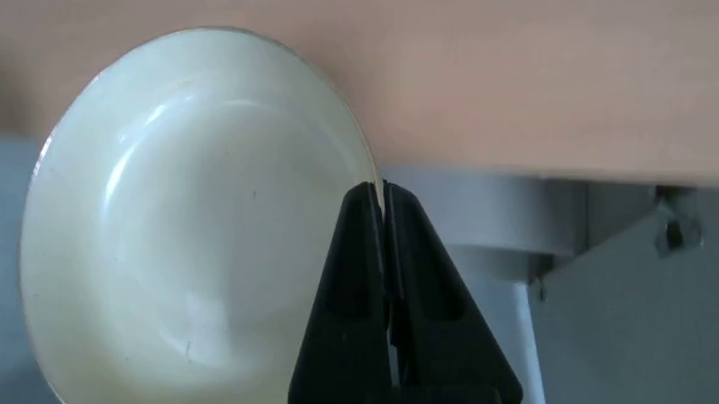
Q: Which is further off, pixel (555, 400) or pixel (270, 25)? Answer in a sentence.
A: That would be pixel (555, 400).
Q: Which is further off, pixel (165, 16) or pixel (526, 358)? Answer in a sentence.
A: That would be pixel (526, 358).
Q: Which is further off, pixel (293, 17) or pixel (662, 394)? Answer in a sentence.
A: That would be pixel (662, 394).
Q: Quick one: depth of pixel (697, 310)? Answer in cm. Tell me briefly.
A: Close to 31.8 centimetres.
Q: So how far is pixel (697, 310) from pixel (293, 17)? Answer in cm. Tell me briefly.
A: Approximately 38.3 centimetres.
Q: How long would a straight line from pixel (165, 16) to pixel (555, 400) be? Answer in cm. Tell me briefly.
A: 74.1 centimetres or so.
